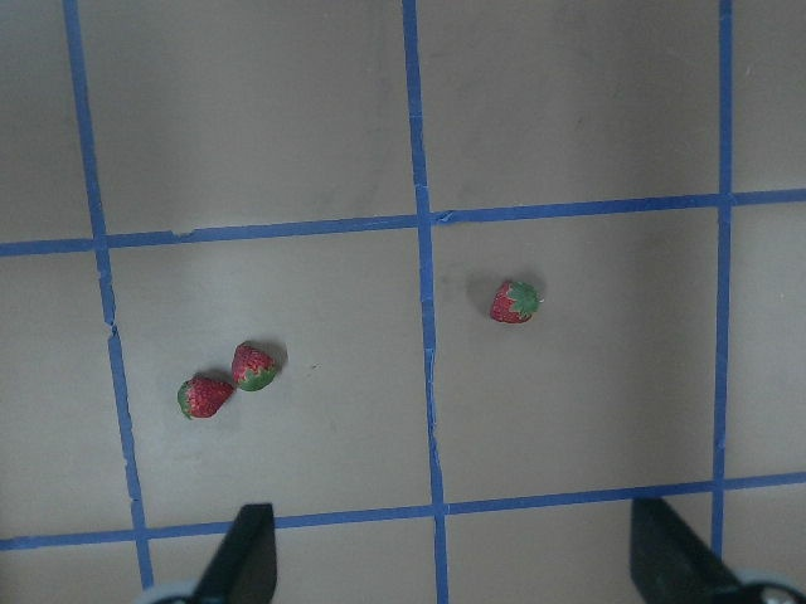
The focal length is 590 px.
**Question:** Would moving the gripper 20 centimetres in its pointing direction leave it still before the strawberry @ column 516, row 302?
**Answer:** Yes

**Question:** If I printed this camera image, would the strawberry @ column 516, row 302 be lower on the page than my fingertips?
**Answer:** No

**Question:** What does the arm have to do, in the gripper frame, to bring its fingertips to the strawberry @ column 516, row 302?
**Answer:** 6.7 centimetres to the right, then 3.0 centimetres up, then 27.6 centimetres forward

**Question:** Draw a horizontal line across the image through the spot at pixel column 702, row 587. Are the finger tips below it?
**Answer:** No

